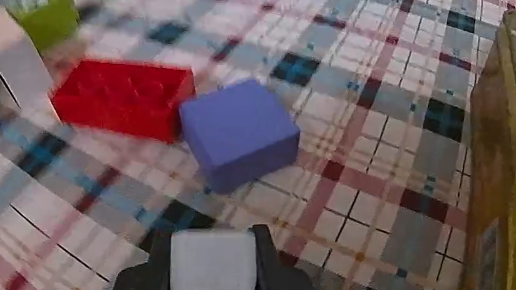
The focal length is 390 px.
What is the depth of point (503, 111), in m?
0.116
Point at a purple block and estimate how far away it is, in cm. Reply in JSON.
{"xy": [240, 135], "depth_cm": 14.8}
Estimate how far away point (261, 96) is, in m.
0.161
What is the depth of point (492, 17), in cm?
22.3
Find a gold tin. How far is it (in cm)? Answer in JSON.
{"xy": [500, 207], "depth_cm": 9.7}
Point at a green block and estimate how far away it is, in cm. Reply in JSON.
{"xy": [46, 16], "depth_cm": 23.2}
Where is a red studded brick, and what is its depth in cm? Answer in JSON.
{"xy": [124, 98], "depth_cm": 17.3}
